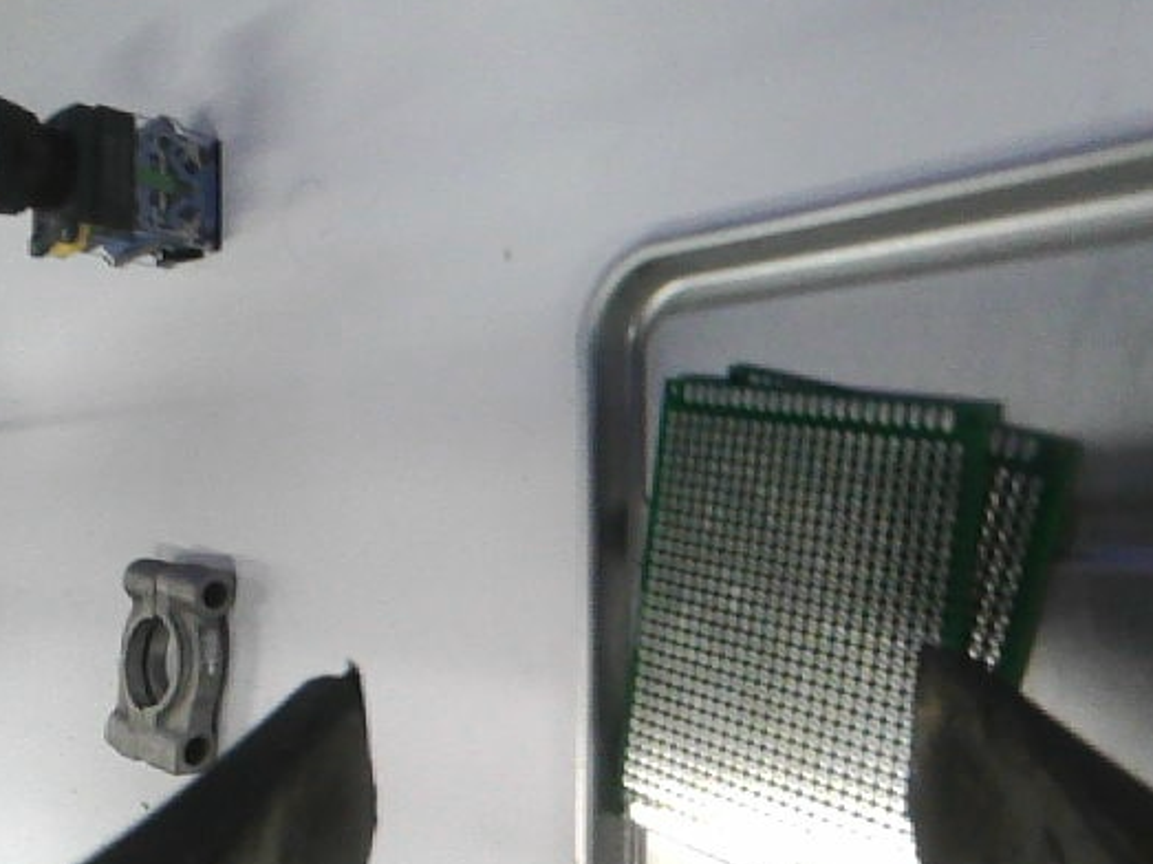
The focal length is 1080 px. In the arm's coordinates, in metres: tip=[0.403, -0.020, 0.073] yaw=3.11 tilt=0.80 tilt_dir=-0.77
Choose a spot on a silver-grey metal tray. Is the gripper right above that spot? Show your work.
Silver-grey metal tray: at (1132, 292)
Going straight down, the gripper lands at: (897, 700)
Gap right in the image ≈ 0.037 m
Gap up in the image ≈ 0.057 m
Image right, in the arm's axes = (cos(yaw), sin(yaw)) = (cos(3.11), sin(3.11)) = (-1.000, 0.032)
Image up, in the arm's axes = (-sin(yaw), cos(yaw)) = (-0.032, -1.000)
Move = gap right * image right + gap up * image up = 0.037 * (-1.000, 0.032) + 0.057 * (-0.032, -1.000) = (-0.039, -0.056) m
Goal = tip + move = (0.403, -0.020) + (-0.039, -0.056) = (0.364, -0.076) m
Distance to move = sqrt((-0.039)^2 + (-0.056)^2) = 0.068 m
Lined up (within 0.02 m)? 0.068 >= 0.02, so no
